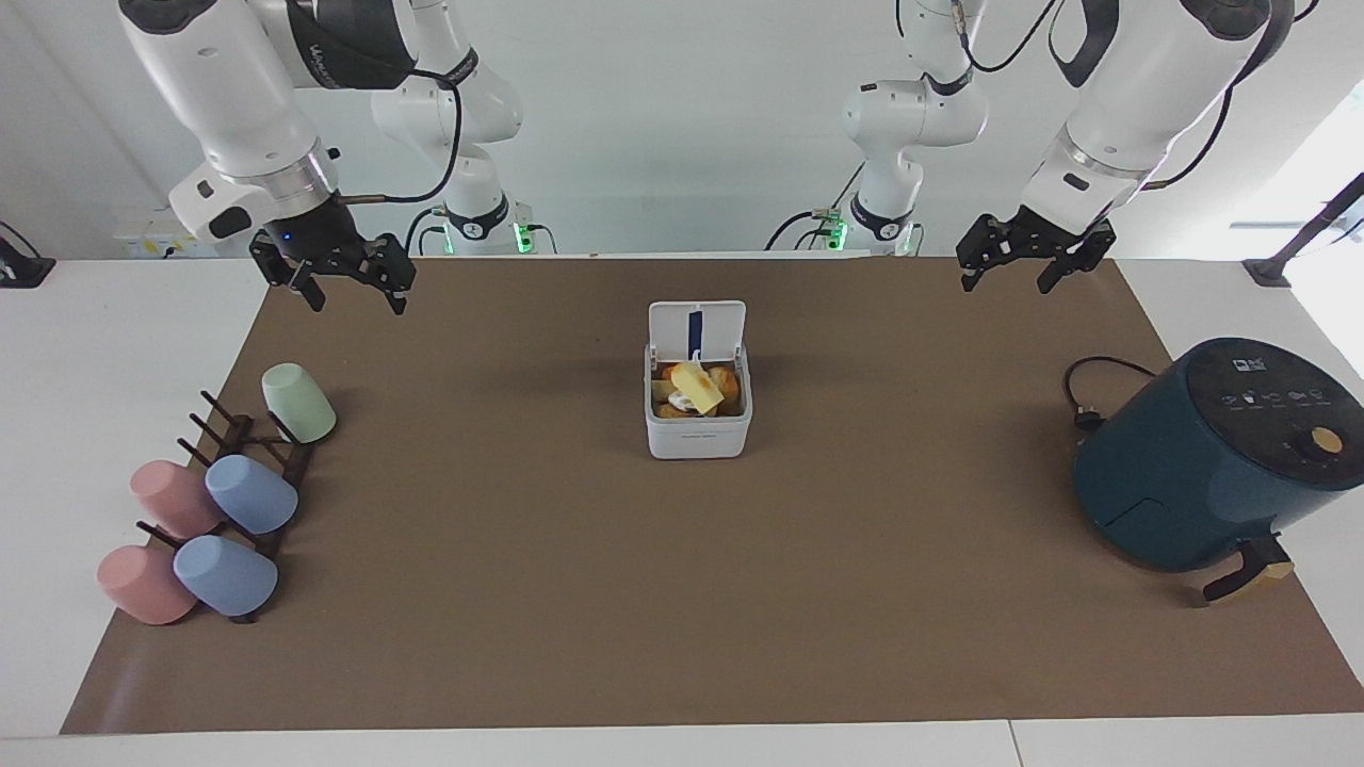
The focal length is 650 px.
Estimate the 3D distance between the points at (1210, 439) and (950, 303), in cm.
50.3
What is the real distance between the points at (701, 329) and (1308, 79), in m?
1.88
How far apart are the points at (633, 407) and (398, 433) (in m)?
0.36
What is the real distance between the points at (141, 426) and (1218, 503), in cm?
147.9
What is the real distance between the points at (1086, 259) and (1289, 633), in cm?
60.9
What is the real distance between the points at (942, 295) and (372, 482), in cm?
101.1
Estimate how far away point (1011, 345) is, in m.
1.13
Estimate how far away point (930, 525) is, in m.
0.94
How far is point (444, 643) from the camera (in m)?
0.83
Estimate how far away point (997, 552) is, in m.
0.92
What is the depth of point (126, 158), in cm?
169.8
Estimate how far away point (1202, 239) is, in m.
2.11
